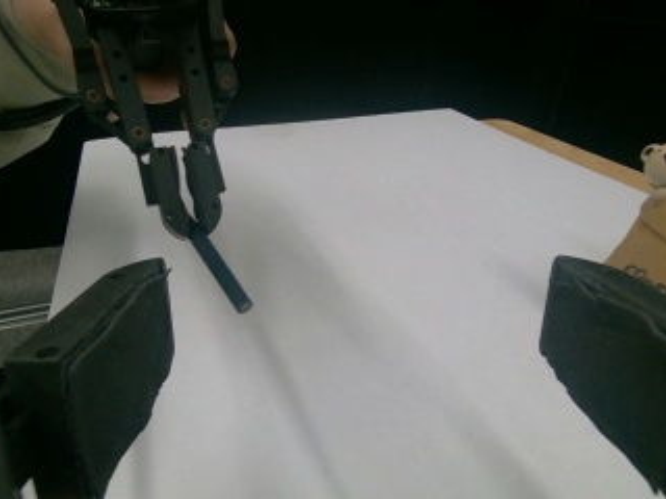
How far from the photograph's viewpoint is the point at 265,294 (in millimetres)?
280

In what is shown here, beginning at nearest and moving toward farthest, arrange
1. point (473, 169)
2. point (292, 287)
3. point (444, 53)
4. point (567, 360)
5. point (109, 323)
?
point (109, 323), point (567, 360), point (292, 287), point (473, 169), point (444, 53)

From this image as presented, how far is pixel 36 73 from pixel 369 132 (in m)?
0.379

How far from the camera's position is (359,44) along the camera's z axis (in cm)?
117.3

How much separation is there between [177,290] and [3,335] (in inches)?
53.69

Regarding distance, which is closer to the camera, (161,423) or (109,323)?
(109,323)

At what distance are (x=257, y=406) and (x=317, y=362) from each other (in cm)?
4.0

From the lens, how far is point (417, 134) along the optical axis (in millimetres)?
564

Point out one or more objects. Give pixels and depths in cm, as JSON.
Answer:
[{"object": "matt dark pen", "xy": [217, 267], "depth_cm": 17.7}]

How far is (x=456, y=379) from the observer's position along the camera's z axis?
0.229m

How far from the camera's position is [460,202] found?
404 mm

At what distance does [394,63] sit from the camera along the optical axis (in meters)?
1.252

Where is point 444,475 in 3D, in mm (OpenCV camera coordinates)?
(45, 92, 184)

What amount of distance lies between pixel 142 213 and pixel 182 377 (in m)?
0.186

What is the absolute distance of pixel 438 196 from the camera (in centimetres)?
41.4

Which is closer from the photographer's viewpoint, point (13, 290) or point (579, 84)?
point (579, 84)

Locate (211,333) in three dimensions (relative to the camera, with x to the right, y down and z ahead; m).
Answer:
(-0.067, 0.047, 0.248)

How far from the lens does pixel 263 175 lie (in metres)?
0.437
